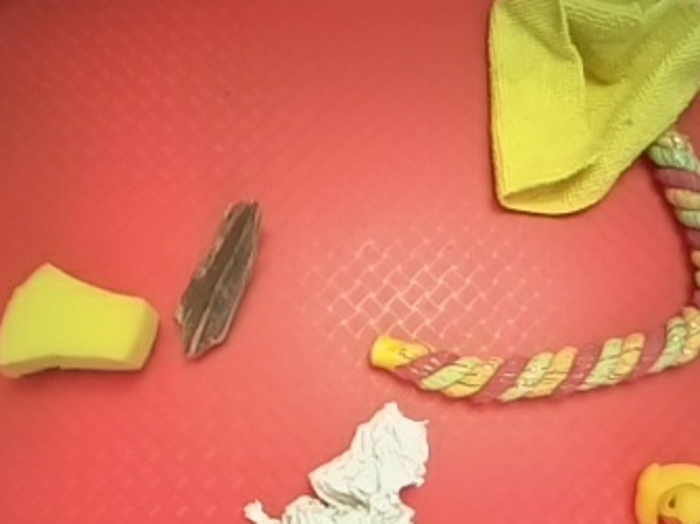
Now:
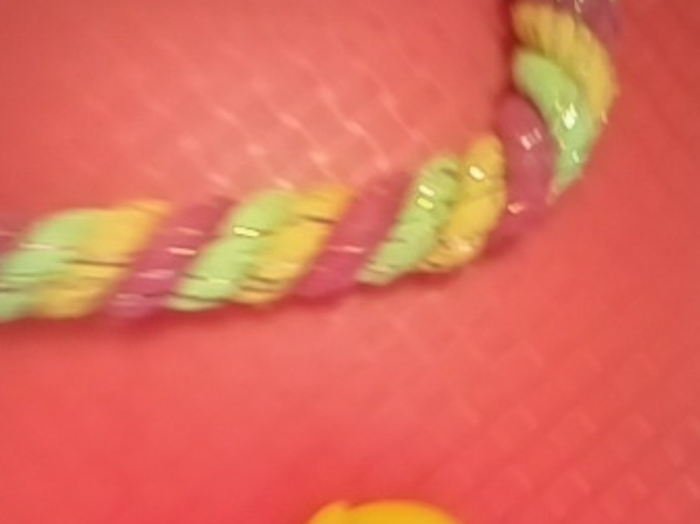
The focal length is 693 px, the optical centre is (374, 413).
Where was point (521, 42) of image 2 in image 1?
[698, 268]
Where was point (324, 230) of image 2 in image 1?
[639, 352]
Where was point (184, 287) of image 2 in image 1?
[588, 380]
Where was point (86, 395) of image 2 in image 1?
[539, 429]
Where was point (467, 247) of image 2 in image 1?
[692, 354]
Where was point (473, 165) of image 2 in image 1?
[691, 321]
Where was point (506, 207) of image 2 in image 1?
out of view
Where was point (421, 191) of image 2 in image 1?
[672, 333]
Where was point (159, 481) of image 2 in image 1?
[571, 464]
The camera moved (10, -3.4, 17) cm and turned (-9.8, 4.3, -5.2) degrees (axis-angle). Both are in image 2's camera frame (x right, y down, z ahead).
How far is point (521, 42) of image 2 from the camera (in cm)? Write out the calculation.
In image 1: (698, 268)
Lens distortion: too large to triangulate
Estimated depth ≈ 12.2 cm
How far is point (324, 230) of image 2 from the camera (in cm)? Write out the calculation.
In image 1: (639, 352)
Lens distortion: small
Without the rotation = (639, 352) rotated by (9.8, -4.3, 5.2) degrees = (597, 255)
Parallax in x = 597 - 324 = 273 px
Pixels from centre = 597 - 374 = 223 px
Depth = (focal length · move right - pixels from centre · move ahead) / parallax = (693 · 10 - 223 · 17) / 273 = (6930 - 3791) / 273 = 3139 / 273 = 11.5 cm
